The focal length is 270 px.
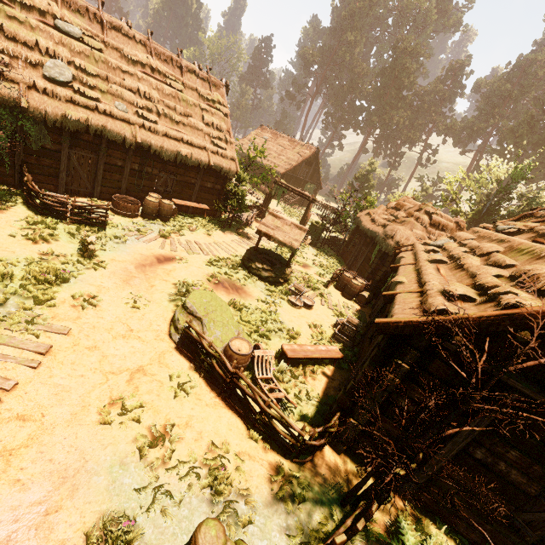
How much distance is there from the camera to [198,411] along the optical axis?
6098 millimetres

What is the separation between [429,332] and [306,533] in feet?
13.9

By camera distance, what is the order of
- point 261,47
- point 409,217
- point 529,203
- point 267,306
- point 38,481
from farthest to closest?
point 261,47 > point 529,203 > point 409,217 > point 267,306 > point 38,481

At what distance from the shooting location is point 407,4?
5272 centimetres

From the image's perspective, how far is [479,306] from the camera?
5203mm

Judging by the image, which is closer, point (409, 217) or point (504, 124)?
point (409, 217)

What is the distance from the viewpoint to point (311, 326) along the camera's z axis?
36.4 feet

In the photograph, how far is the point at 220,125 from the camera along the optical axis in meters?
17.0

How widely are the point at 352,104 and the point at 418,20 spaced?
21.6 meters

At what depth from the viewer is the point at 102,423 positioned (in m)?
5.25

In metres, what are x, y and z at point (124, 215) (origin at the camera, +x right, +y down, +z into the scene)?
(-7.09, -2.76, 13.08)

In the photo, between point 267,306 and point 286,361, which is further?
point 267,306

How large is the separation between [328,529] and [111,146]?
622 inches

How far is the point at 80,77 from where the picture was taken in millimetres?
11539

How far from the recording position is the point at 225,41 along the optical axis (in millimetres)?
73750

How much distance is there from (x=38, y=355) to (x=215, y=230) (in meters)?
11.2

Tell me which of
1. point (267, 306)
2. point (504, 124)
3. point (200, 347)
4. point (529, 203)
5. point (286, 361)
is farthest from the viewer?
point (504, 124)

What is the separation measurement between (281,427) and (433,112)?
66513 millimetres

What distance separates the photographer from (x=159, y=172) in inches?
589

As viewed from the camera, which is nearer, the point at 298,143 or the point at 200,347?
the point at 200,347

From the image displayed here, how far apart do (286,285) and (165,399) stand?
8.46 m

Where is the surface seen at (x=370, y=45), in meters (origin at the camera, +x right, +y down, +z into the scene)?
(24.34, -56.16, 67.44)

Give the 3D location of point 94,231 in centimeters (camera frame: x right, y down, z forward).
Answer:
(-711, -165, 1087)
